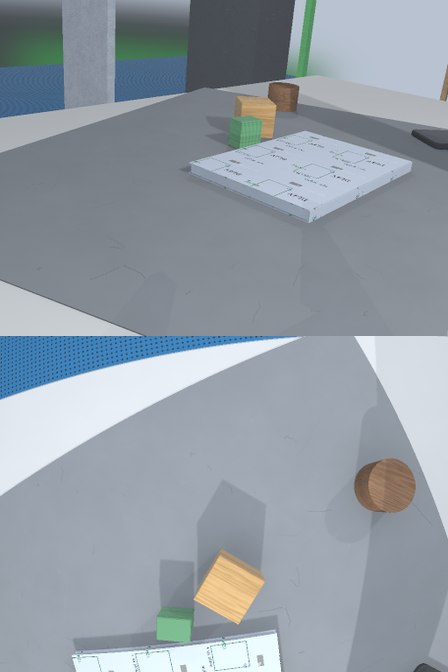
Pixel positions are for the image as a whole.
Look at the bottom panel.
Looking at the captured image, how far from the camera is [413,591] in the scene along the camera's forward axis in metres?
0.33

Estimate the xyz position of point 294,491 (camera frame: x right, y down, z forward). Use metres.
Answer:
(0.064, -0.012, 0.328)

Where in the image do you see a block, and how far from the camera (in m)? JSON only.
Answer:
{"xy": [229, 586], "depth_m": 0.286}

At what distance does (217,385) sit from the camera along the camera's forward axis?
0.33 meters

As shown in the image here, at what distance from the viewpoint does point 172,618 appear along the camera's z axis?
0.30 metres

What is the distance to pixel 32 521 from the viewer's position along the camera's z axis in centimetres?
33.0

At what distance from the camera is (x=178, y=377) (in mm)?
329

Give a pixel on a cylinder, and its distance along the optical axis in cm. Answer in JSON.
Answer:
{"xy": [385, 486], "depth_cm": 29.0}

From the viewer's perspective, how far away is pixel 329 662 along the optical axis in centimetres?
32.8

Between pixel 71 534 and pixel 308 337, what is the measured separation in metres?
0.30

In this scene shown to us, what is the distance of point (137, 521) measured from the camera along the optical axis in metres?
0.33

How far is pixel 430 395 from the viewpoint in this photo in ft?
1.07

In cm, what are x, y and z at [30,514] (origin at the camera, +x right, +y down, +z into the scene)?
(-19.5, 0.8, 33.0)
